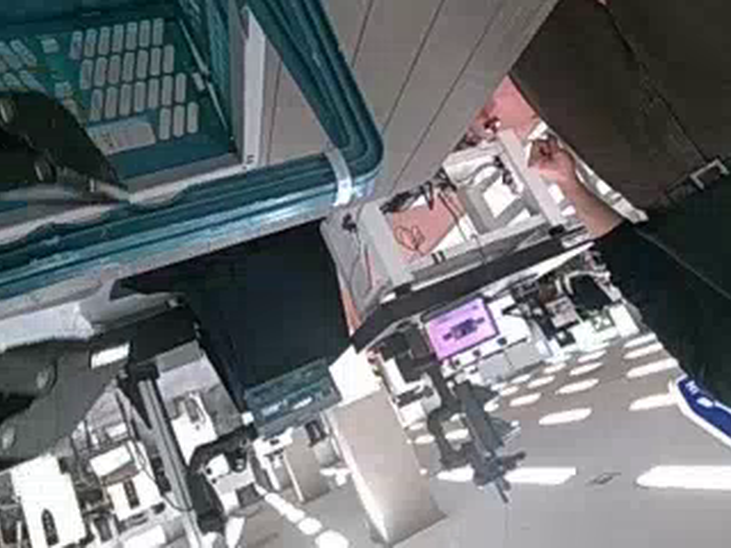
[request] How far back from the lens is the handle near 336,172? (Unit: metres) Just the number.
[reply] 0.154
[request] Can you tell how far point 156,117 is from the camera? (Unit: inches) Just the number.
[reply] 13.1
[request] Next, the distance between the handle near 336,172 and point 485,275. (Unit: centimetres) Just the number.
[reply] 211.5
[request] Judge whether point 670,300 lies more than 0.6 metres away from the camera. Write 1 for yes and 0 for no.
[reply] 1
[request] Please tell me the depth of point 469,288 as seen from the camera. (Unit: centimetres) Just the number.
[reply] 216.8
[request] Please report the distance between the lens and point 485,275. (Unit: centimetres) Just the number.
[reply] 220.2
